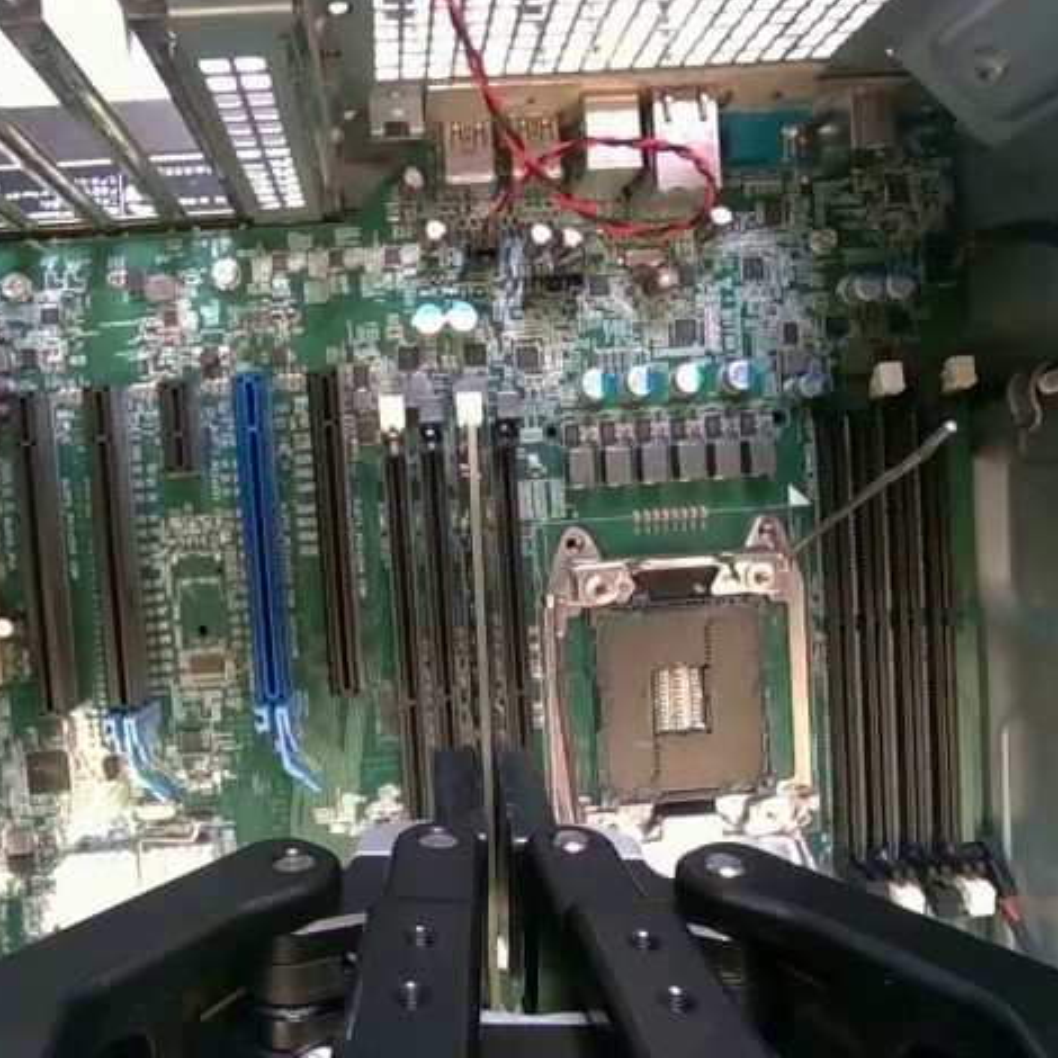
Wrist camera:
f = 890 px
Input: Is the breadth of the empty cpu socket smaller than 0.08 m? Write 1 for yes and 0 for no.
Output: 1
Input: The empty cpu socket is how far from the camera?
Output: Around 0.258 m.
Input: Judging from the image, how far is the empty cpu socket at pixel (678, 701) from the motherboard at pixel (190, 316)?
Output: Around 0.179 m.
